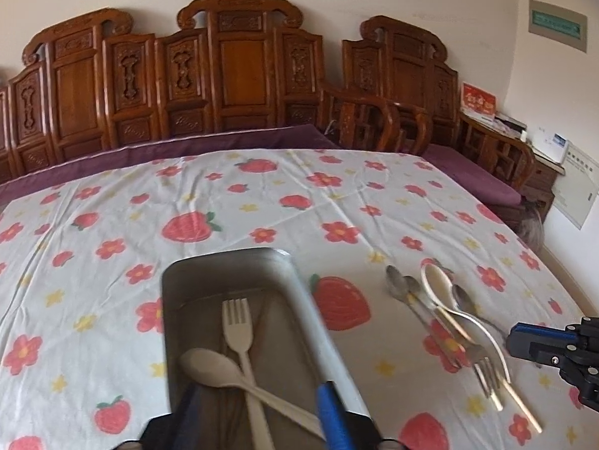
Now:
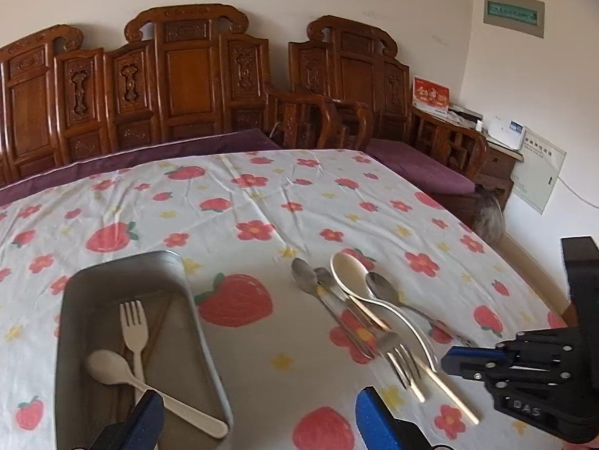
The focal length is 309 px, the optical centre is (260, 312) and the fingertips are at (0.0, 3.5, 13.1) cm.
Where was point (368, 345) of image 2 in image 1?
[455, 355]
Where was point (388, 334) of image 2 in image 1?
[472, 345]
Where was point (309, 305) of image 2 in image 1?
[403, 313]
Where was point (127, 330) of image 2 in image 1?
[229, 329]
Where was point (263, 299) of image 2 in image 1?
[360, 303]
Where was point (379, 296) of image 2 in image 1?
[461, 308]
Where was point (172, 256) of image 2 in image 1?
[277, 254]
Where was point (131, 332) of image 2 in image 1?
[234, 331]
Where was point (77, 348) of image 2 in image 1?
[170, 345]
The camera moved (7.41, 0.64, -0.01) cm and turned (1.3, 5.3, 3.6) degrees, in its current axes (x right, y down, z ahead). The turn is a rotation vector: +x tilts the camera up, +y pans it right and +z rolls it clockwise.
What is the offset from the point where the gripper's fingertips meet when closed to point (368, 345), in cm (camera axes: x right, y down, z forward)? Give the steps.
In image 1: (455, 355)
Lens distortion: too large to triangulate
Estimated depth ~ 29.2 cm
Right of the camera ~ 10.6 cm
Down from the camera ~ 3.2 cm
Offset = (right, down, depth) - fingertips = (10.6, 3.2, 29.2) - (0.0, 3.5, 13.1) = (10.6, -0.3, 16.1) cm
If I closed now, would that point be between the fingertips? no
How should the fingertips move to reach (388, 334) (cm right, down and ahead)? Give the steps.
In image 1: (472, 345)
Lens distortion: too large to triangulate
Estimated depth ~ 27.6 cm
Right of the camera ~ 12.1 cm
Down from the camera ~ 2.0 cm
Offset = (right, down, depth) - fingertips = (12.1, 2.0, 27.6) - (0.0, 3.5, 13.1) = (12.1, -1.5, 14.5) cm
If I closed now, would that point be between the fingertips? no
